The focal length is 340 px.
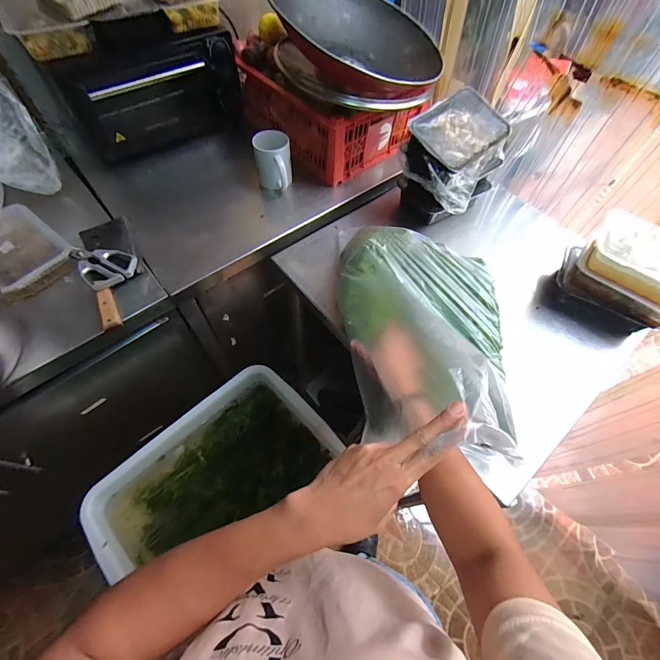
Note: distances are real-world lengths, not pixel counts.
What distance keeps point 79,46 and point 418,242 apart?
0.74m

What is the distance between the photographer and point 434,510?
1.203ft

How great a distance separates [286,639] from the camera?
0.800ft

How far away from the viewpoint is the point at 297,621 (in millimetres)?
262

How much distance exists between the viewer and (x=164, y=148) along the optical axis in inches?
33.51

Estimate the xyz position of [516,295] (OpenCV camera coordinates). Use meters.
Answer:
(0.523, -0.098, 0.938)

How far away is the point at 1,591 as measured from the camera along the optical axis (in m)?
1.06

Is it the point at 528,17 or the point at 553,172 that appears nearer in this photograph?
the point at 528,17

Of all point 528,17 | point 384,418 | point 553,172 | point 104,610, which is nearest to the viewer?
point 104,610

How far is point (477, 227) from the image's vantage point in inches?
36.34

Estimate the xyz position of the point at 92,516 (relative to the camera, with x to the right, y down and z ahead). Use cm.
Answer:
(-47.4, 37.2, 68.5)

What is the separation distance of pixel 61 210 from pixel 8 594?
3.941 ft

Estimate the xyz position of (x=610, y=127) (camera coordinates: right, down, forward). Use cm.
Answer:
(49.9, -36.0, 59.2)

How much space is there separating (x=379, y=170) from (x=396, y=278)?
47.7 cm

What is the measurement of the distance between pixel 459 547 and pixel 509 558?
0.05 m

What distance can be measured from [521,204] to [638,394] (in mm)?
493

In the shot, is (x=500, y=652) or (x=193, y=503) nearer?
(x=500, y=652)

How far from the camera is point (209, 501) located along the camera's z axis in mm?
765

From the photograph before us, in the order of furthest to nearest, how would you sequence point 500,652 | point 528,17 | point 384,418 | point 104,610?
point 528,17 > point 384,418 > point 104,610 > point 500,652

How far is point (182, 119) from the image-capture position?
83.3 centimetres

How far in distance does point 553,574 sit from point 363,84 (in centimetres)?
157.4

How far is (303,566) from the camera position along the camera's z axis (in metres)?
0.35

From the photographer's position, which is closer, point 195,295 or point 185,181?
point 195,295
